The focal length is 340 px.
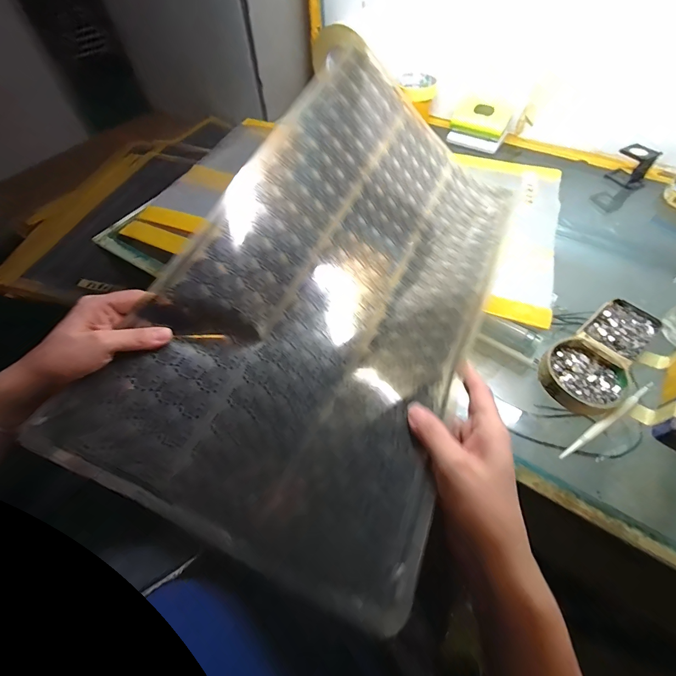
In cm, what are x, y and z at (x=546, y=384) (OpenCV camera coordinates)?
(22.6, 5.1, 36.8)

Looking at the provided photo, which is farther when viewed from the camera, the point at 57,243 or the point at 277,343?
the point at 57,243

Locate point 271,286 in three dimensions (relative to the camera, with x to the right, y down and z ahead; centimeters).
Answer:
(-7.8, -6.0, 39.5)

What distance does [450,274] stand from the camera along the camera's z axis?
449 millimetres

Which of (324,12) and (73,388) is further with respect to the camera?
(324,12)

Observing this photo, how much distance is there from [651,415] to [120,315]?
54.2cm

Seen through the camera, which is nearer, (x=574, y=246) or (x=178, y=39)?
(x=574, y=246)

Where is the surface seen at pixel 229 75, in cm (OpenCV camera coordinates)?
(-52.1, -125.5, 162.1)

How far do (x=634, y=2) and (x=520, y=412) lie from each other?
80.2 cm

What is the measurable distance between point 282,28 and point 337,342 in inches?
38.12

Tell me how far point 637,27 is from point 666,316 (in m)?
0.55

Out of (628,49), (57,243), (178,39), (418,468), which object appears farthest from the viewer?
(178,39)

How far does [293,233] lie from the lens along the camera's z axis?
16.20 inches

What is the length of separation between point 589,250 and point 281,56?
0.94m

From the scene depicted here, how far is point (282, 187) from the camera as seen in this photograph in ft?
1.32

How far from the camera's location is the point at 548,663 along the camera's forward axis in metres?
0.20

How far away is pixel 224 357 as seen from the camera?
36.4cm

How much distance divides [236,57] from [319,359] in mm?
1847

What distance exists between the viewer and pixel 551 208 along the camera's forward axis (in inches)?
21.37

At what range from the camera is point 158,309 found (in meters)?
0.33

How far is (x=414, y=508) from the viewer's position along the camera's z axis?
227mm

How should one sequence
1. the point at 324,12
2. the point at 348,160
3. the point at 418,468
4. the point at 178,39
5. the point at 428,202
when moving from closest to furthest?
the point at 418,468 → the point at 348,160 → the point at 428,202 → the point at 324,12 → the point at 178,39

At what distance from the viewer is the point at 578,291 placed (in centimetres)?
67.6
